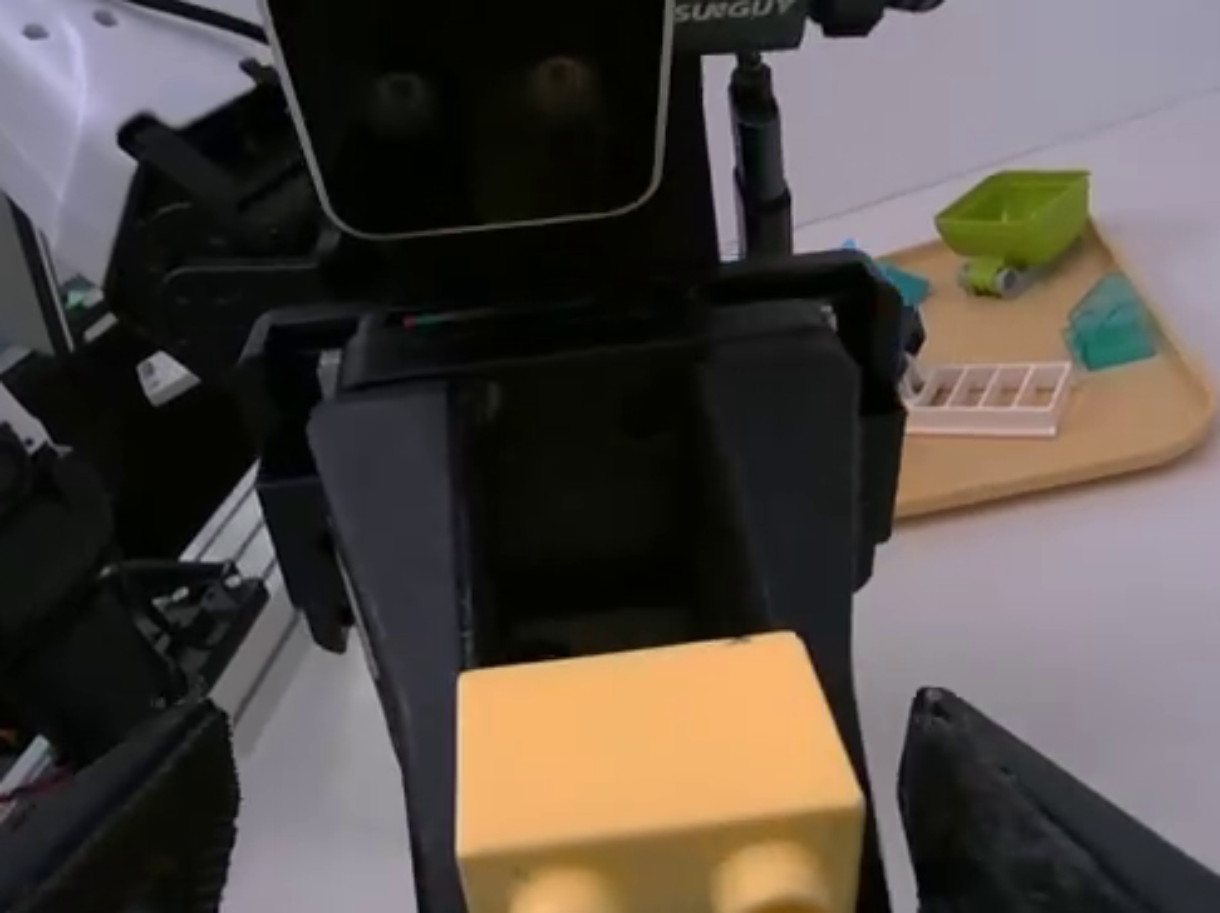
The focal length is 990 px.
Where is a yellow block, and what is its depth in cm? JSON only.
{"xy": [663, 808], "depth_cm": 7.7}
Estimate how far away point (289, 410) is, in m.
0.156
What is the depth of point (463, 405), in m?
0.137
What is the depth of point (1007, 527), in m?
0.415
